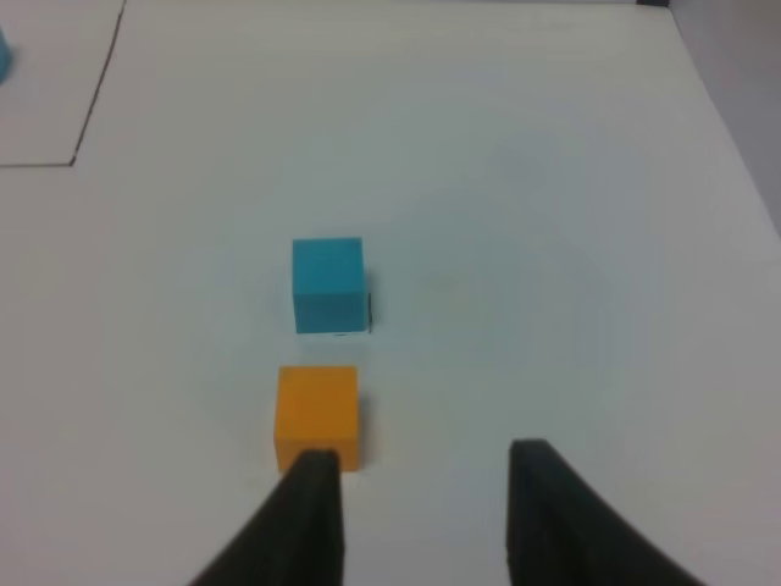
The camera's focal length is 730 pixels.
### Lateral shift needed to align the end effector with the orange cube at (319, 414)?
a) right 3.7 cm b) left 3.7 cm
b)

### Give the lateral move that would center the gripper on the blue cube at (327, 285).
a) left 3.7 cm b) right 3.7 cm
a)

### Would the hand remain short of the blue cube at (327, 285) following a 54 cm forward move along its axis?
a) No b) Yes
a)

